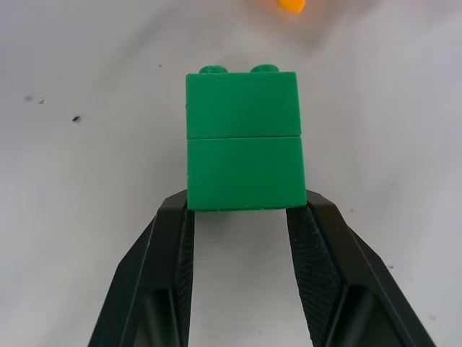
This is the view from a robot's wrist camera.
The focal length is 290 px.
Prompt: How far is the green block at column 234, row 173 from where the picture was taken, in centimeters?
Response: Around 7.8 cm.

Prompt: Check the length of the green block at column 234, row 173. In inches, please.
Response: Around 1.2 in.

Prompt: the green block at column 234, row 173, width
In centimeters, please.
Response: Around 1.9 cm.

